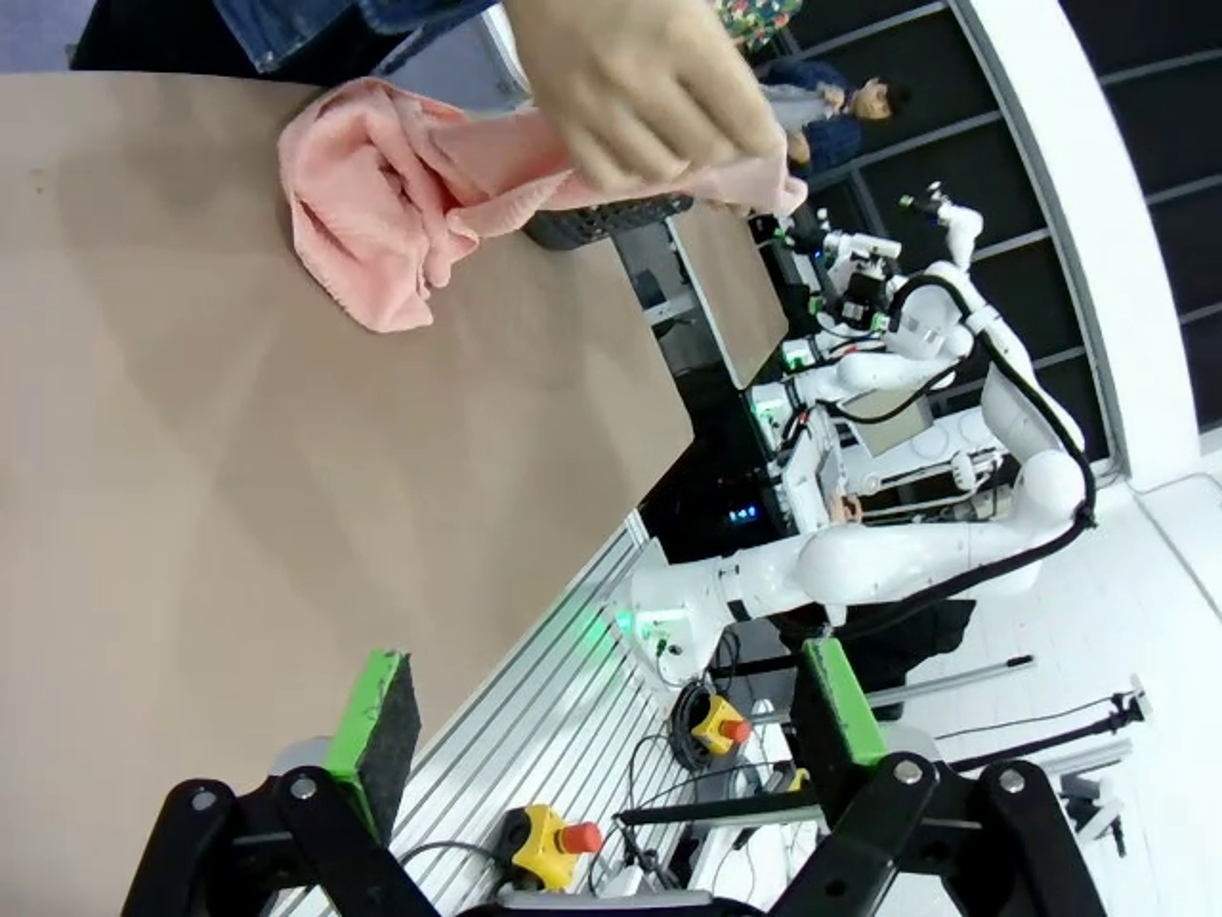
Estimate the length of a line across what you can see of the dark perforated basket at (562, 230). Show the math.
Physical span: about 19.6 cm
Opposite edges: (528, 234), (672, 214)
Span in pixels = sqrt((672 - 528)^2 + (234 - 214)^2) = 145 px
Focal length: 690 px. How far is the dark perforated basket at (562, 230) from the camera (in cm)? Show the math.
Distance = focal length * physical span / span in pixels = 690 * 19.6 / 145 = 93.3 cm
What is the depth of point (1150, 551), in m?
2.902
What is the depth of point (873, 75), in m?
3.833
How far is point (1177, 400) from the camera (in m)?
3.387
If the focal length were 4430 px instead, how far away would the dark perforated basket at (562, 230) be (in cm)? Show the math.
Distance = focal length * physical span / span in pixels = 4430 * 19.6 / 145 = 598.8 cm
